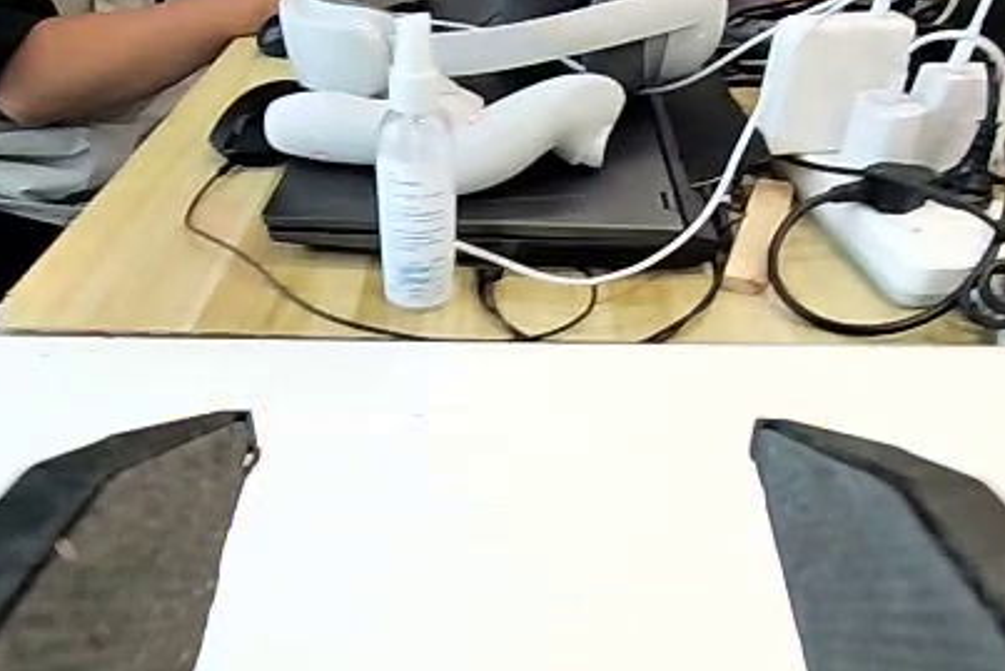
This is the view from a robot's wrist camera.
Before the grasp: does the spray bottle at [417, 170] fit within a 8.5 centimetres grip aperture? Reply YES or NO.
YES
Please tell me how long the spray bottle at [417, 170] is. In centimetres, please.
13.6 centimetres
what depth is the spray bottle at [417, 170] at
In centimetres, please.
36.1 centimetres
